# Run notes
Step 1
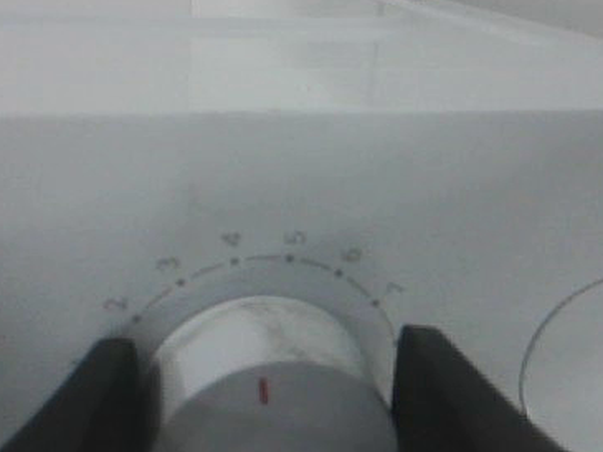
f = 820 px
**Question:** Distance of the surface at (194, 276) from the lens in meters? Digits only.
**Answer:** 0.115

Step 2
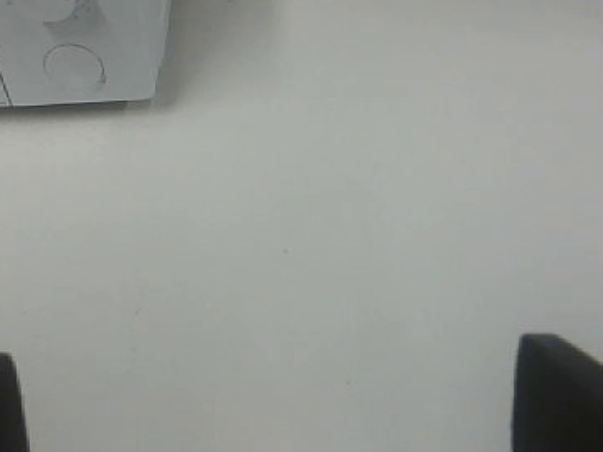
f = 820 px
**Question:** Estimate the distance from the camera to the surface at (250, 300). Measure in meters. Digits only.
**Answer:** 0.427

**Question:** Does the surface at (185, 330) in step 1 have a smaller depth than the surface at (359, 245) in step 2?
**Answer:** yes

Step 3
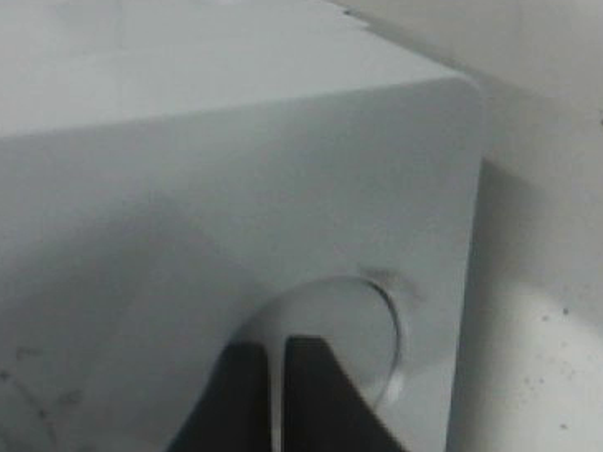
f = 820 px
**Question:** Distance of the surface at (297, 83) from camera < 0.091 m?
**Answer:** no

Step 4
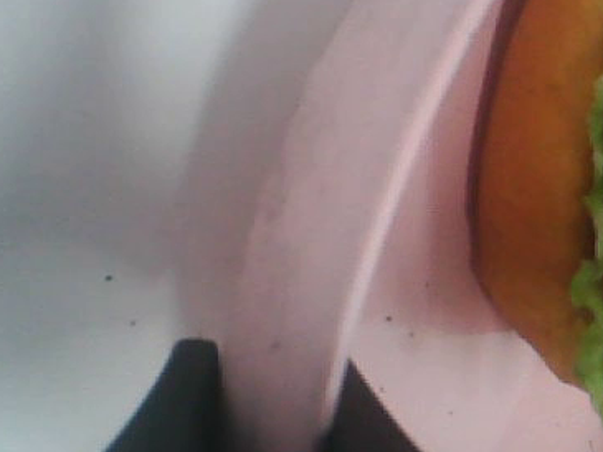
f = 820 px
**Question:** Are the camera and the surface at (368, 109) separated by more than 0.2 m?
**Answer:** no

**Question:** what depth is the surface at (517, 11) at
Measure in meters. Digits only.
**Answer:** 0.142

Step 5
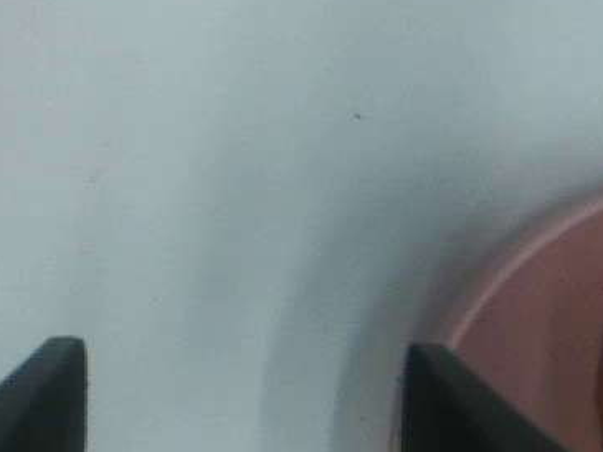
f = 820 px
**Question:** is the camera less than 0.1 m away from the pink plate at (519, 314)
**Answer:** no

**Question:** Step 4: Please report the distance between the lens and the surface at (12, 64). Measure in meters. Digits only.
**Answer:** 0.120

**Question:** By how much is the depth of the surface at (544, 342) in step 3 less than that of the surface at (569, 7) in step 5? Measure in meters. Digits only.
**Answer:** 0.143

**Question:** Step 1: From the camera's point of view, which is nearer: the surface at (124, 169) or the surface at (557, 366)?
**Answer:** surface at (124, 169)

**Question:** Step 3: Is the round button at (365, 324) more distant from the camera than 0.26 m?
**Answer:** no

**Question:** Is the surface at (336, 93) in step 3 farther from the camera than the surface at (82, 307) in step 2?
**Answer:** no

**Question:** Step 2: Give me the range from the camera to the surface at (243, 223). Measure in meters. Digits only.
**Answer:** 0.461

